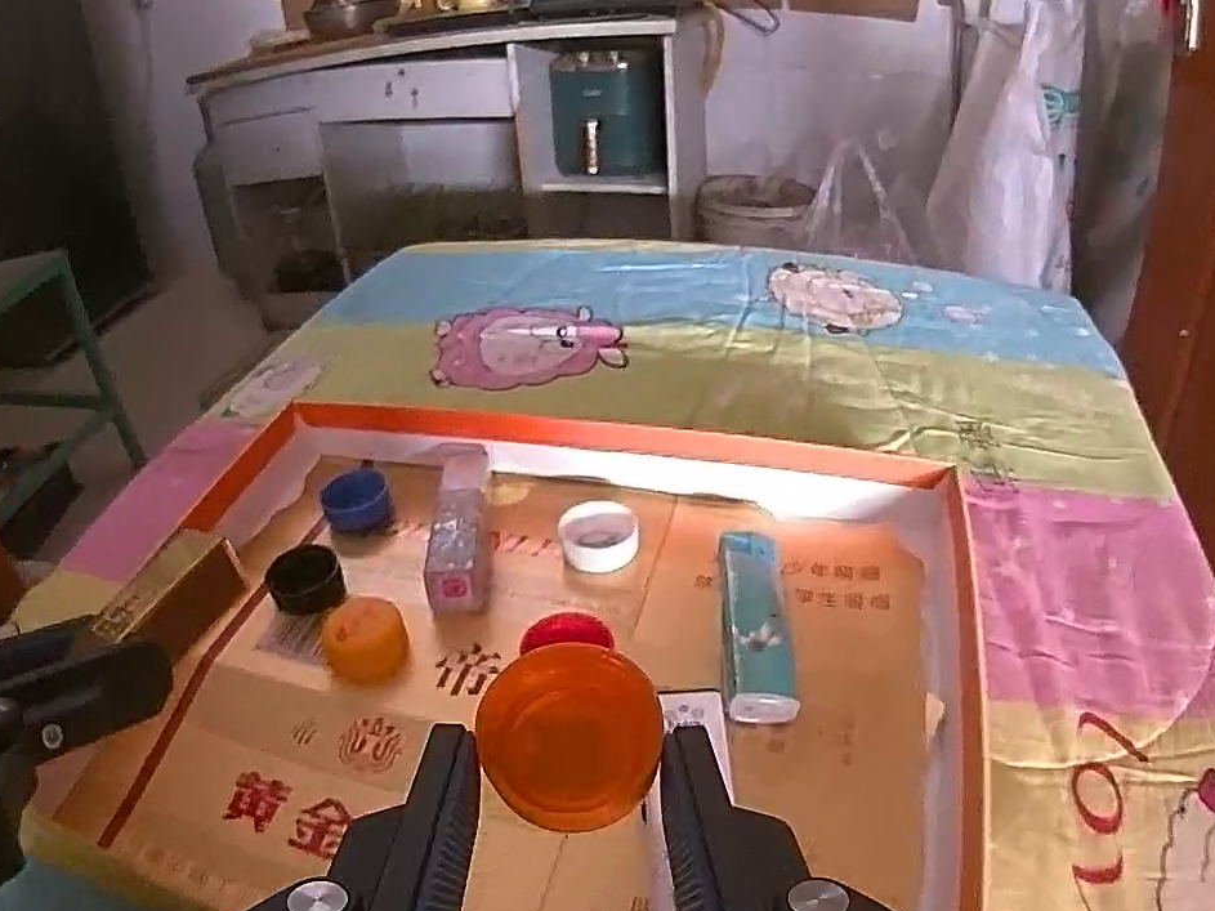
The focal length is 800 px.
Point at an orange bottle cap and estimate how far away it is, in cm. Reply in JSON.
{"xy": [365, 639], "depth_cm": 26.0}
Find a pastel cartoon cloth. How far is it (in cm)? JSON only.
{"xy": [1130, 802], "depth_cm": 20.2}
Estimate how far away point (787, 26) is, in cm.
157.7
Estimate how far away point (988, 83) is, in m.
1.088
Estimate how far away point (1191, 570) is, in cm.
27.3
